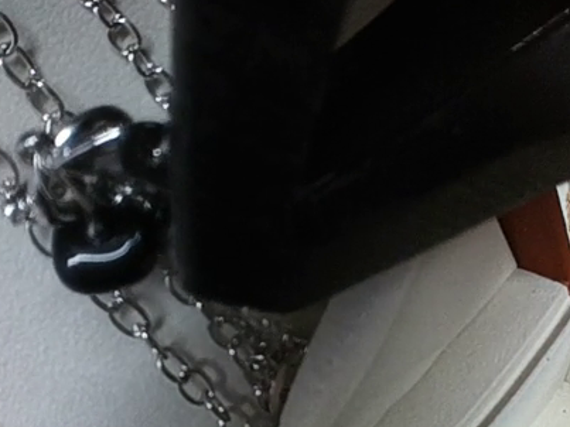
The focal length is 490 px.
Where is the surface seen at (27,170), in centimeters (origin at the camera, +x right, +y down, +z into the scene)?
(-3.8, -0.6, 6.4)

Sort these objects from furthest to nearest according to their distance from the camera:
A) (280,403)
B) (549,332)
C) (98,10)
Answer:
(549,332)
(280,403)
(98,10)

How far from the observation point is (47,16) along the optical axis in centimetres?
6.1

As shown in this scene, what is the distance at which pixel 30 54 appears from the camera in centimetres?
6.1

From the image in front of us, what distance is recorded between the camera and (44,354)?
0.07m

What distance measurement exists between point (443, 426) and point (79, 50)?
0.356ft

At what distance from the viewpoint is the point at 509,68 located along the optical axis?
0.124 feet

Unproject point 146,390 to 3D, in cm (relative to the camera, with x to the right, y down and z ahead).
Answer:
(-2.4, 3.1, 7.8)

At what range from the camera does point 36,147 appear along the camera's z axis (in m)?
0.06

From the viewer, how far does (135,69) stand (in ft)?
0.23

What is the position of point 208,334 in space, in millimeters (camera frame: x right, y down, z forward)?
(-13, 21, 83)

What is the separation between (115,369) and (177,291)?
17 millimetres

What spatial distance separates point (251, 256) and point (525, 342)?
100mm

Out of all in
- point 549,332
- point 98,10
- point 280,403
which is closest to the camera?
point 98,10

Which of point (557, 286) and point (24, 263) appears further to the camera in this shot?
point (557, 286)

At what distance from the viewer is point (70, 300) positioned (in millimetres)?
69

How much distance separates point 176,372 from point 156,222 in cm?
3.5

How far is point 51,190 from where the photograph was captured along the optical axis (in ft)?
0.19

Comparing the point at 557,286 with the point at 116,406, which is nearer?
the point at 116,406

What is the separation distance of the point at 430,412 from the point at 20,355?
0.09 meters

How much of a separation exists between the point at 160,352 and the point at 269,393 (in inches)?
0.97

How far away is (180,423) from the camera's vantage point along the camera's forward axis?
8.2 cm
